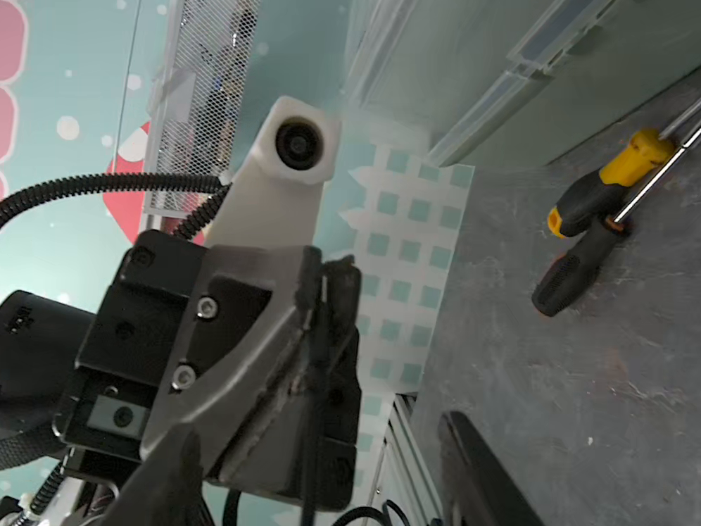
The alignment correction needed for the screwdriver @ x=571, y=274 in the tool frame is 202 mm right and 133 mm down.
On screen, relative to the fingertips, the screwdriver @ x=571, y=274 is higher.
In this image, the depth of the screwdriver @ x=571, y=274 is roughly 374 mm.
